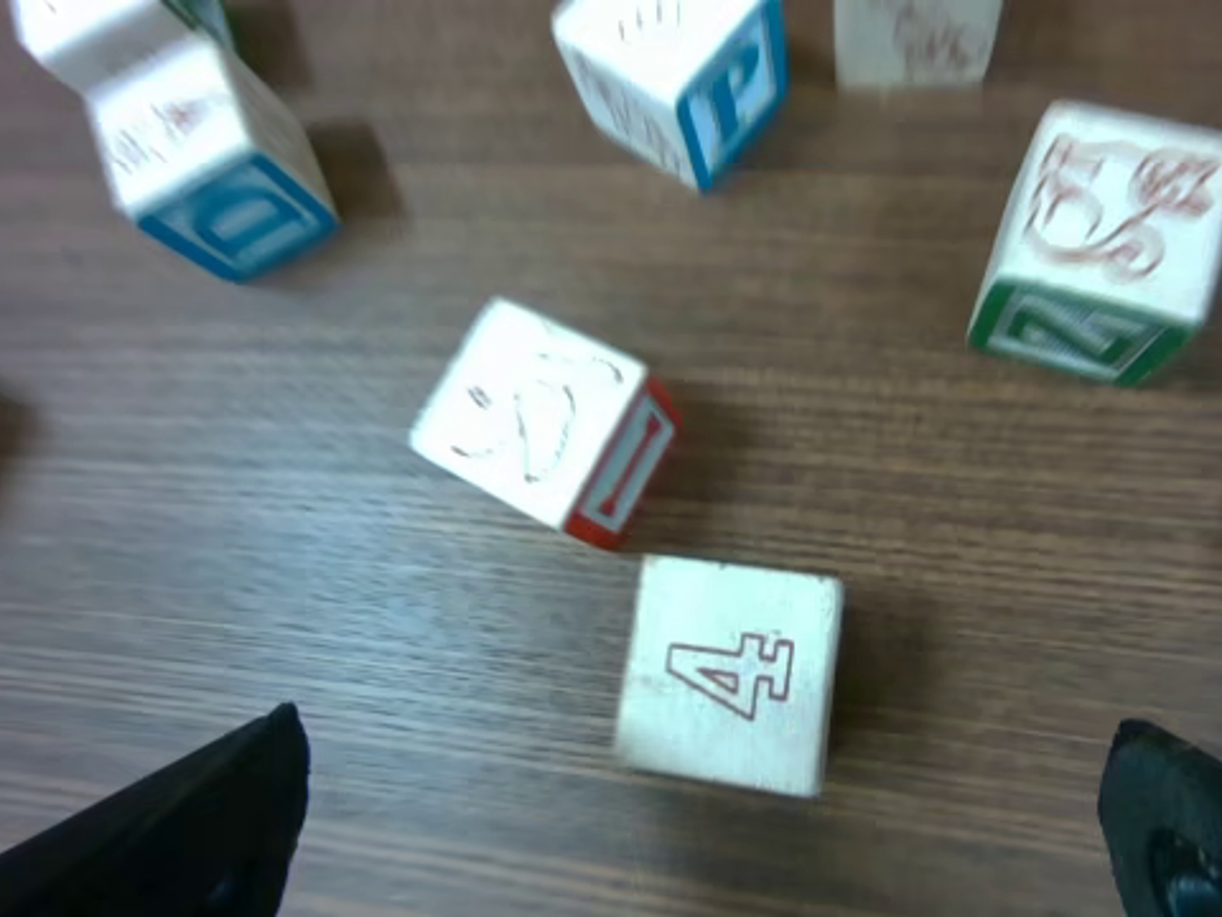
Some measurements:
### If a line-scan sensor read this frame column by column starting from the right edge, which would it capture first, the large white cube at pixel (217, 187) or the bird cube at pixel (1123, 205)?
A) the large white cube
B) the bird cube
B

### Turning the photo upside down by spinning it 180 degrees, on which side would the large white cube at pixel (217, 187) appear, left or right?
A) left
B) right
B

